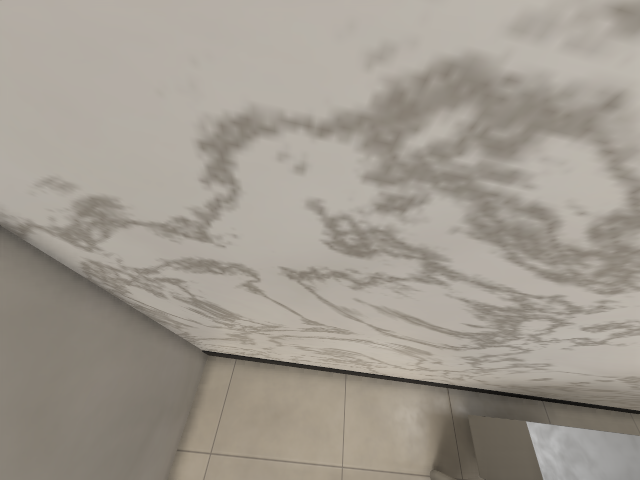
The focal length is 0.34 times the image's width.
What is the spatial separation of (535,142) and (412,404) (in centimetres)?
128.3

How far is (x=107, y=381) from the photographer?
44.0cm

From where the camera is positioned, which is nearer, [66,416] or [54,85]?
[54,85]

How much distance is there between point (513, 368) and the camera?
0.585m

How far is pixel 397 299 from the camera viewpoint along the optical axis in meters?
0.295

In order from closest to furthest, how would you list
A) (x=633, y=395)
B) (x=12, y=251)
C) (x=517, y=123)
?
(x=517, y=123) → (x=12, y=251) → (x=633, y=395)

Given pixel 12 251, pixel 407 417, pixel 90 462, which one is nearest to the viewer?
pixel 12 251

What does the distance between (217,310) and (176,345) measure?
0.411m

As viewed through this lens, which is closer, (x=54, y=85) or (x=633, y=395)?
(x=54, y=85)

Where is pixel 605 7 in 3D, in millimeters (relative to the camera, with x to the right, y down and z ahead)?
(91, -74, 76)

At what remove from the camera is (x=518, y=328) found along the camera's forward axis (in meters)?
0.337

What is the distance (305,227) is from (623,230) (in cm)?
21.3

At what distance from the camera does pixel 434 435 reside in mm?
1027

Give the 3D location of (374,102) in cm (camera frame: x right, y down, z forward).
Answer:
(2.4, -6.1, 10.6)

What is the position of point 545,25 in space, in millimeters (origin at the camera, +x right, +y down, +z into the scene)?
(76, -72, 80)

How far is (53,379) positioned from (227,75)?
48.2 cm

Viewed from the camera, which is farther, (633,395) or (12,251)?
(633,395)

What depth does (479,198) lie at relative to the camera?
0.146m

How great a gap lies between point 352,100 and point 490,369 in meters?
0.792

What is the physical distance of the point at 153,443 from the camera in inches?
26.45

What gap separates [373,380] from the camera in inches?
43.35

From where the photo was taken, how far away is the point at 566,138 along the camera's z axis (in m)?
0.111

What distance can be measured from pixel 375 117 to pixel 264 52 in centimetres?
5.4
